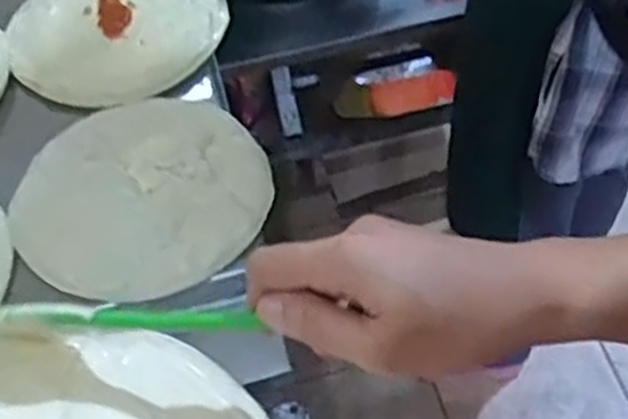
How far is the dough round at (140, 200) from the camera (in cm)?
68.1
